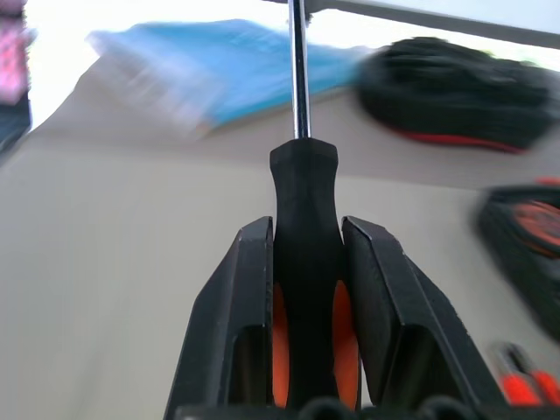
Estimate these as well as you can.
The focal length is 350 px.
Of pixel (360, 240) and pixel (228, 132), the more distant from the viewpoint is pixel (228, 132).
distance from pixel (228, 132) to the screwdriver near (304, 263) is roughly 10.9 inches
As far as I can tell, the screwdriver near (304, 263) is 3.2 inches from the camera.
The distance between the camera and pixel (318, 328) comes out to 3.0 inches.
